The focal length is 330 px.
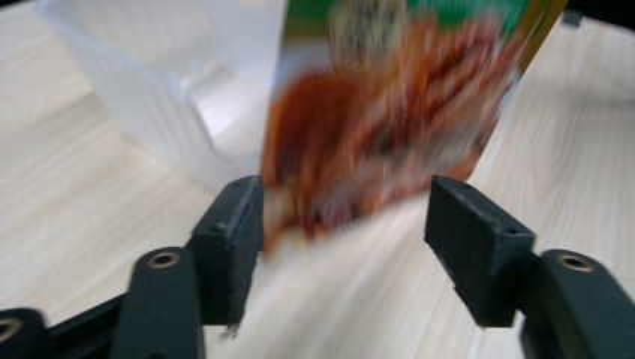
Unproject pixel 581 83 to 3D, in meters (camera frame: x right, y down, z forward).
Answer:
(0.269, -0.099, 0.329)

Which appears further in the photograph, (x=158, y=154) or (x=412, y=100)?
(x=158, y=154)

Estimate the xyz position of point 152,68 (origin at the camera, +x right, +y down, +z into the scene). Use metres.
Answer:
(-0.125, -0.085, 0.244)

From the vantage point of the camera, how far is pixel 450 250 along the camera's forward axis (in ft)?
0.29

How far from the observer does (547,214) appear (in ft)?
0.73

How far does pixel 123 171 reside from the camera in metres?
0.22

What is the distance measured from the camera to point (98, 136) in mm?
236

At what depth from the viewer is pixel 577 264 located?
0.208 ft

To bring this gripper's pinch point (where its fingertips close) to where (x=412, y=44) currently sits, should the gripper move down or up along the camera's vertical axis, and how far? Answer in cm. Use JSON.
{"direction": "up", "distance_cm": 6.1}

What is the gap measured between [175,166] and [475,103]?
7.50 inches

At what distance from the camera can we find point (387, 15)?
0.372 feet

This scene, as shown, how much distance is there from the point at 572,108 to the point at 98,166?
1.313 ft

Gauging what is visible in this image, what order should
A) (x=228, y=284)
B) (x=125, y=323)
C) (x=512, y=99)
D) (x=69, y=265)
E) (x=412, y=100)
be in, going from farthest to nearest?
(x=512, y=99), (x=69, y=265), (x=412, y=100), (x=228, y=284), (x=125, y=323)

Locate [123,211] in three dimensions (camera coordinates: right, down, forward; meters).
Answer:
(-0.119, 0.020, 0.199)

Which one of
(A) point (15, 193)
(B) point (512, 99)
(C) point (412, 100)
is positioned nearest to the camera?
(C) point (412, 100)

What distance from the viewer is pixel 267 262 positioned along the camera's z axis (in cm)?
18.6

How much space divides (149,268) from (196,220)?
142 millimetres

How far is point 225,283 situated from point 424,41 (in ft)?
0.38

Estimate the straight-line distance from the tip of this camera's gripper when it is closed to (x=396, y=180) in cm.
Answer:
7.6

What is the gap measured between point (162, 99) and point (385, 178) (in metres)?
0.12

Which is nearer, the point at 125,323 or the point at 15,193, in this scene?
the point at 125,323

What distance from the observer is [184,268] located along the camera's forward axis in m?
0.06

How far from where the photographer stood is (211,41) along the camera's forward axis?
10.93 inches

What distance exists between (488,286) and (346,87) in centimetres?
8.4

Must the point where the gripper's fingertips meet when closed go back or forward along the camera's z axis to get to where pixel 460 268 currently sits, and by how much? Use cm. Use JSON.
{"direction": "back", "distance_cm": 3.1}

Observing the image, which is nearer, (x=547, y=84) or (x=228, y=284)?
(x=228, y=284)

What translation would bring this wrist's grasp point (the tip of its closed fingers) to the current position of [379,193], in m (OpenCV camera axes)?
(0.025, 0.000, 0.068)
